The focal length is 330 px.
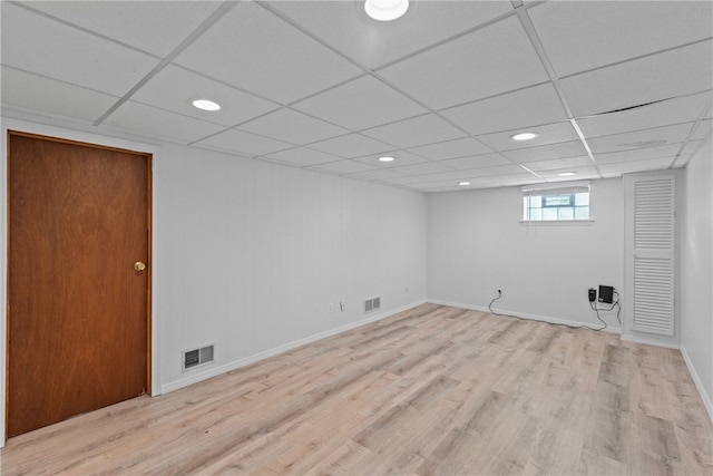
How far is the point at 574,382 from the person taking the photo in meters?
3.28

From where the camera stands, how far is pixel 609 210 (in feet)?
16.1

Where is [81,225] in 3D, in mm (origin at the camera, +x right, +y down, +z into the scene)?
(-2168, -97, 2641)

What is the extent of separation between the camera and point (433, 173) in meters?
4.47

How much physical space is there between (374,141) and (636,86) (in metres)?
1.75

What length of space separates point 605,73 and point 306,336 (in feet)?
12.8

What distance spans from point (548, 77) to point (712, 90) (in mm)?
986

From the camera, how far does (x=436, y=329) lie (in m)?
5.04

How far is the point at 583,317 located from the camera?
5.13 metres

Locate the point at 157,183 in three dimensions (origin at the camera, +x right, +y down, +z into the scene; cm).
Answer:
(-178, -49, 300)

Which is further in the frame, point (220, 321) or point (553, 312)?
point (553, 312)

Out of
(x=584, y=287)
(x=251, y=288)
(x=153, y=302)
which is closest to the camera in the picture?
(x=153, y=302)

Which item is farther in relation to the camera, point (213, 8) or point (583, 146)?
point (583, 146)

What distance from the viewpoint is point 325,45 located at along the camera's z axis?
1.44 metres

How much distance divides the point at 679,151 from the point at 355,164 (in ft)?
10.5

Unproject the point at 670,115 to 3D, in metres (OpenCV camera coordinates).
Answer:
(2.09, -0.82, 2.23)

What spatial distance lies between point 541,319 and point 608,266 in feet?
4.16

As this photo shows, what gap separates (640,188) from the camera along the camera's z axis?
4395 millimetres

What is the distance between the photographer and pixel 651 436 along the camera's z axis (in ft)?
7.95

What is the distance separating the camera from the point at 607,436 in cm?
242

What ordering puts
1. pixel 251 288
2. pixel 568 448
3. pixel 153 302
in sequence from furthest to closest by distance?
pixel 251 288 > pixel 153 302 > pixel 568 448

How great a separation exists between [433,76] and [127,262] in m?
2.85

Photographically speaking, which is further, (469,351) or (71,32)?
(469,351)
